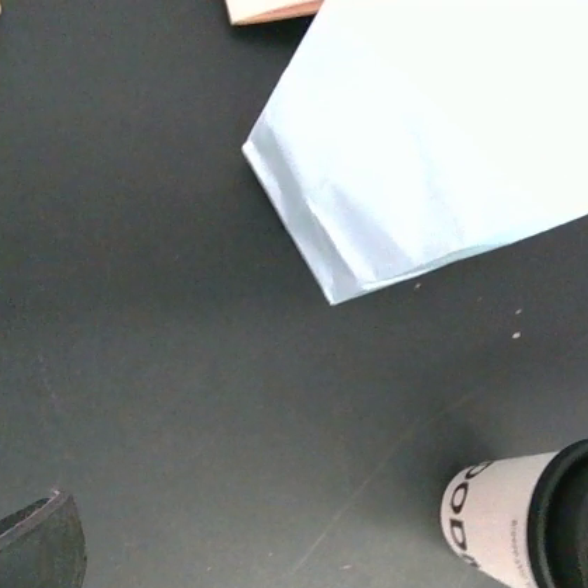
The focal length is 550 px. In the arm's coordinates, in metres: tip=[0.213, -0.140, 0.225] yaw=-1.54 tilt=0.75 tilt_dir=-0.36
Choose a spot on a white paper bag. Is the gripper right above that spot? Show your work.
White paper bag: pixel (431, 132)
Where the gripper would land: (201, 488)
Offset right in the image ~ 0.058 m
Offset up in the image ~ 0.130 m
Image right, in the arm's axes = (cos(yaw), sin(yaw)) = (cos(-1.54), sin(-1.54)) = (0.031, -1.000)
Image up, in the arm's axes = (-sin(yaw), cos(yaw)) = (1.000, 0.031)
Move = offset right * image right + offset up * image up = 0.058 * (0.031, -1.000) + 0.130 * (1.000, 0.031) = (0.132, -0.054) m
Target = tip + move = (0.213, -0.140) + (0.132, -0.054) = (0.345, -0.194) m
Length of the move = sqrt(0.132**2 + (-0.054)**2) = 0.143 m
Lined up (within 0.02 m)? 0.143 >= 0.02, so no
